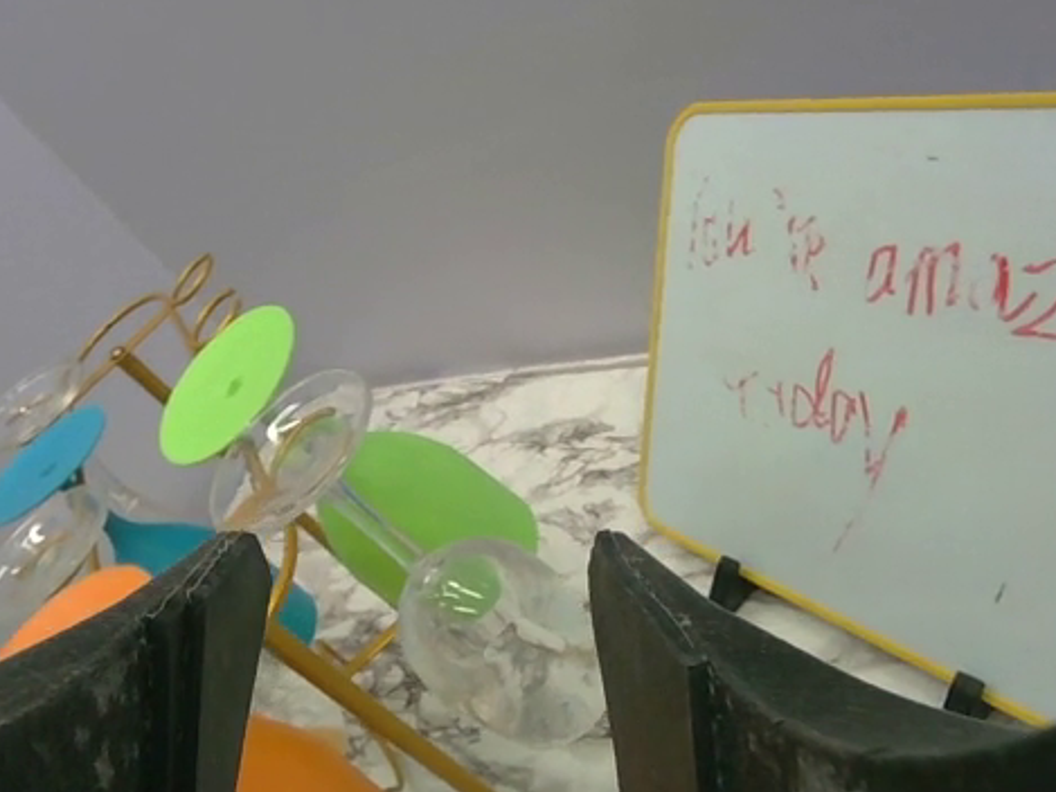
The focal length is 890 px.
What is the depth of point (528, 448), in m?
0.78
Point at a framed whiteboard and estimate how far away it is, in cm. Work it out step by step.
Pixel: (908, 397)
Endpoints: (905, 100), (905, 658)
Size in the image = 658 - 100 = 558 px
Physical size ~ 28.2 cm
Depth = focal length * physical size / size in the image = 890 * 28.2 / 558 = 45.0 cm
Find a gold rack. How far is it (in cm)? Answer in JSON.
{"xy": [318, 662], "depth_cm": 33.0}
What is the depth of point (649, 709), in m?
0.10
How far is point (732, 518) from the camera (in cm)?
55.3
